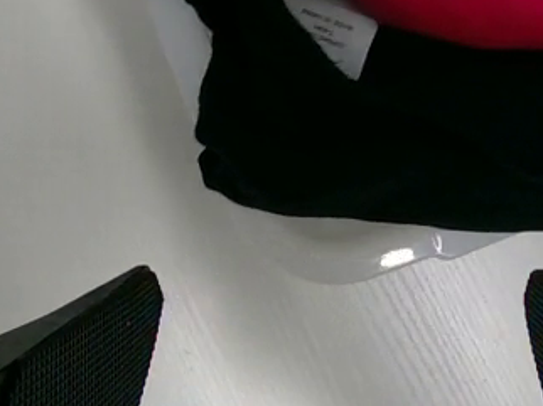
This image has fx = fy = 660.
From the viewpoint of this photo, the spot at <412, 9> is 16.9 cm away.
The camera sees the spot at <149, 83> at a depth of 32.4 cm.
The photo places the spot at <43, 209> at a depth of 32.3 cm.
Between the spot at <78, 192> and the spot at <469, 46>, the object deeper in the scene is the spot at <78, 192>.
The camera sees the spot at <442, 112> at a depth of 18.0 cm.
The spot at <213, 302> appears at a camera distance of 32.8 cm.
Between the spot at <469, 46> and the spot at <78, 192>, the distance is 20.7 cm.
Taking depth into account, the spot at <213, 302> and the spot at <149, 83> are 11.0 cm apart.
